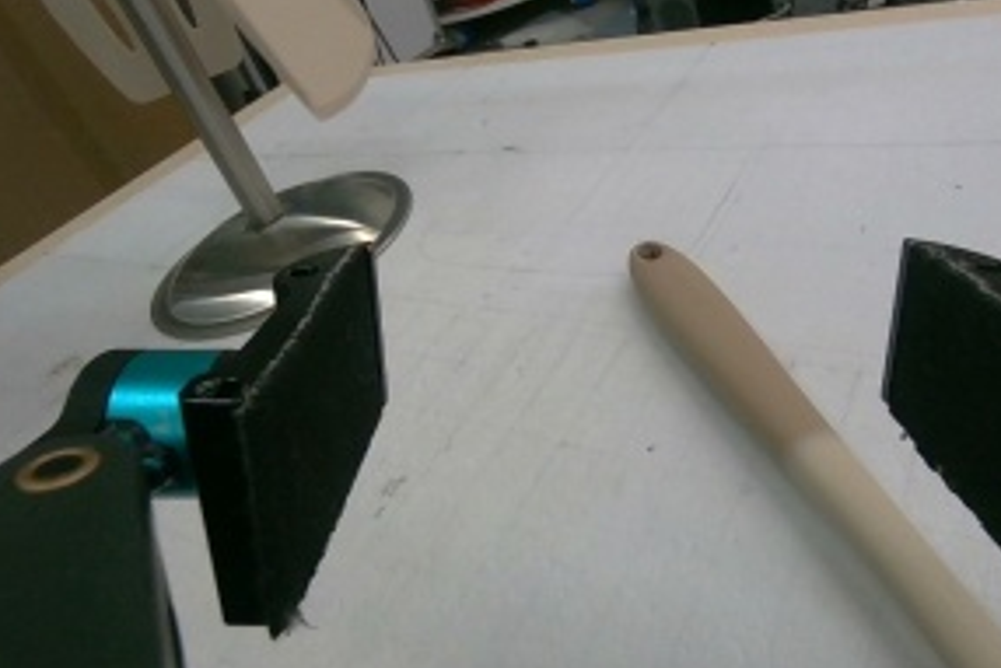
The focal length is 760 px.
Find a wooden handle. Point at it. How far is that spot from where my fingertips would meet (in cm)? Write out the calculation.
Where the fingertips would meet: at (617, 305), depth ≈ 11.2 cm
Wooden handle: at (708, 330), depth ≈ 23.1 cm
Forward = object depth - fingertip depth = 23.1 - 11.2 = 11.9 cm
Right of the fingertips ≈ 3.7 cm
Down from the fingertips ≈ 1.5 cm
Distance = sqrt(forward^2 + right^2 + down^2) = sqrt(11.9^2 + 3.7^2 + 1.5^2) = 12.6 cm
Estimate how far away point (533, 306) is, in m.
0.298
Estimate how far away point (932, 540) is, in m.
0.177
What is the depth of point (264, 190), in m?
0.391
